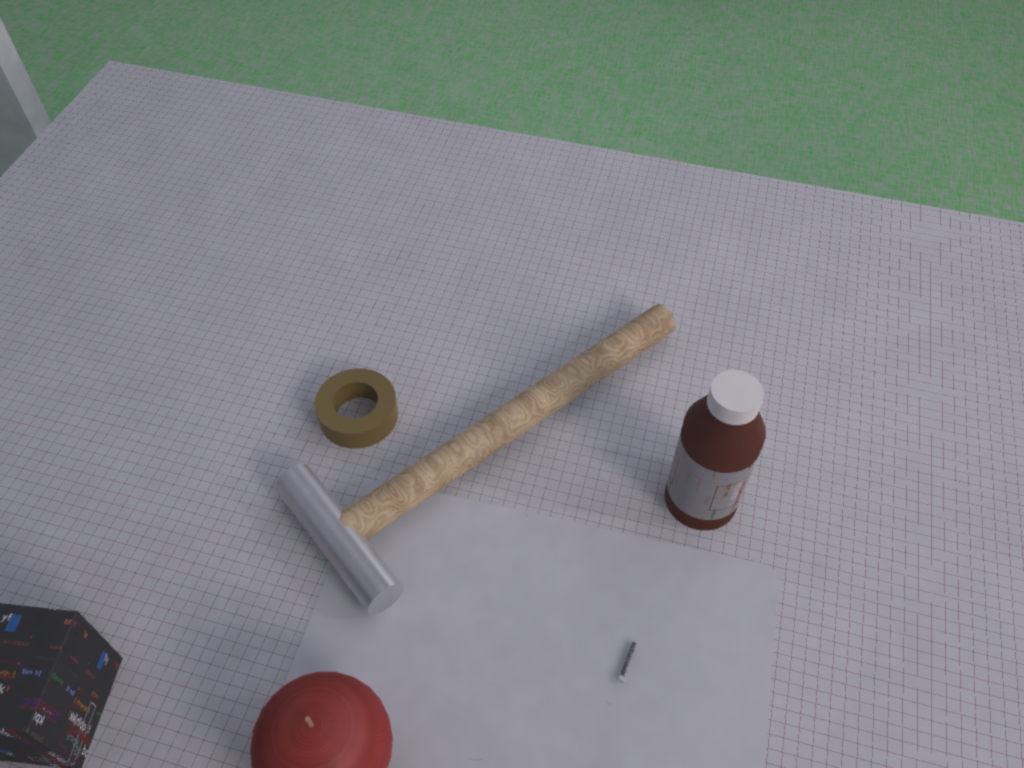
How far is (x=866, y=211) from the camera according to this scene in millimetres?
783

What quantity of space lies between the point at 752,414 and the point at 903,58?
6.997 feet

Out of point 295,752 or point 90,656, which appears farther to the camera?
point 90,656

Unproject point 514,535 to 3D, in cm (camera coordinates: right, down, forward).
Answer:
(0.2, 10.0, 59.3)

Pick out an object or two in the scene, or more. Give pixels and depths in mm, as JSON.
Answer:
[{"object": "hammer", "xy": [449, 462], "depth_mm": 599}]

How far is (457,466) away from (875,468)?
0.290 m

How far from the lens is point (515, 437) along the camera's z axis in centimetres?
62.6

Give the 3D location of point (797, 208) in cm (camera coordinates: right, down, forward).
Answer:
(24.9, -15.3, 78.6)

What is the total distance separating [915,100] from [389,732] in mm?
2167

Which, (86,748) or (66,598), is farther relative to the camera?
(66,598)

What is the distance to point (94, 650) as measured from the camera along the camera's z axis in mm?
508

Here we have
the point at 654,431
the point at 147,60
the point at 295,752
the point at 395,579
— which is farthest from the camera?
the point at 147,60

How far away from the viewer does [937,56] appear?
2.281 meters

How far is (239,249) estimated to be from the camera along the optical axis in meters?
0.753

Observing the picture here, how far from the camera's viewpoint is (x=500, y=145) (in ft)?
2.743

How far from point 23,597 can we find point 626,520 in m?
0.388

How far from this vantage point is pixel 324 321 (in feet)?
2.316

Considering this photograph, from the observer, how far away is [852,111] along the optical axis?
7.035 ft
